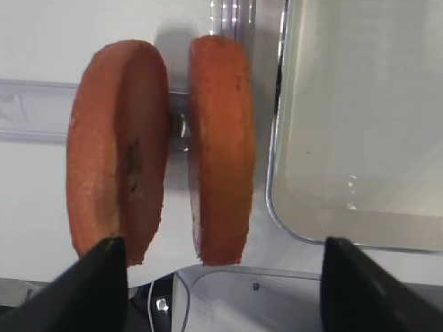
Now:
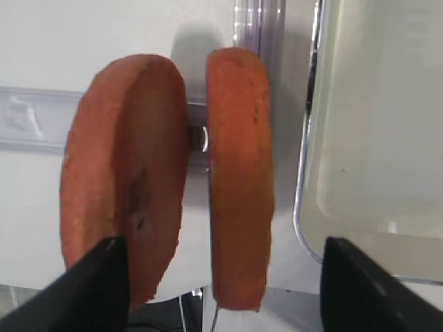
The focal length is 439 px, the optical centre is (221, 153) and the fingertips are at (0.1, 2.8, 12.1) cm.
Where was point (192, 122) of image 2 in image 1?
[172, 109]
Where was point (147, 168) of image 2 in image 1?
[139, 137]
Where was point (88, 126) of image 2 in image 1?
[92, 94]
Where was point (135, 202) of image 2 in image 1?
[131, 165]
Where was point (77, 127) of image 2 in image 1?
[82, 95]
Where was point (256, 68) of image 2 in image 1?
[236, 49]
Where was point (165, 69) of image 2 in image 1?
[153, 54]
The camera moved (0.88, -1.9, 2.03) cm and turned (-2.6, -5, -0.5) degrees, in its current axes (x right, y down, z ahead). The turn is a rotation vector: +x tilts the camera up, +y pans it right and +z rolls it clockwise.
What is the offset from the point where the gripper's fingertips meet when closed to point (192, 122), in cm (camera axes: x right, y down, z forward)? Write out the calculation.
Same point in image 1: (172, 109)
Lens distortion: small
Corrected for the turn = (172, 109) rotated by (2.6, 5, 0.5) degrees = (211, 89)
Parallax in y = 89 - 122 = -33 px
Pixels from centre = 89 - 153 = -64 px
Depth = (focal length * move down - pixels from centre * move ahead) / parallax = (439 * (-1.9) - (-64) * 2.03) / (-33) = (-834.1 - (-129.92)) / (-33) = -704.18 / (-33) = 21.3 cm
Right of the camera = (x - centre x) * depth / focal length = (192 - 221) * 21.3 / 439 = -1.4 cm
Down from the camera = (y - centre y) * depth / focal length = (122 - 153) * 21.3 / 439 = -1.5 cm
From the fingertips = (right, down, depth) - fingertips = (-1.4, -1.5, 21.3) - (0.1, 2.8, 12.1) = (-1.5, -4.3, 9.2) cm
If I closed now, would that point be between the fingertips? no
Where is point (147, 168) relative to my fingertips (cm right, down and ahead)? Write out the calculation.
Same point in image 1: (139, 137)
Lens distortion: small
Corrected for the turn = (139, 137) rotated by (2.6, 5, 0.5) degrees = (178, 117)
Parallax in y = 117 - 168 = -51 px
Pixels from centre = 117 - 153 = -36 px
Depth = (focal length * move down - pixels from centre * move ahead) / parallax = (439 * (-1.9) - (-36) * 2.03) / (-51) = (-834.1 - (-73.08)) / (-51) = -761.02 / (-51) = 14.9 cm
Right of the camera = (x - centre x) * depth / focal length = (147 - 221) * 14.9 / 439 = -2.5 cm
Down from the camera = (y - centre y) * depth / focal length = (168 - 153) * 14.9 / 439 = 0.5 cm
From the fingertips = (right, down, depth) - fingertips = (-2.5, 0.5, 14.9) - (0.1, 2.8, 12.1) = (-2.6, -2.3, 2.8) cm
If I closed now, would that point be between the fingertips? no
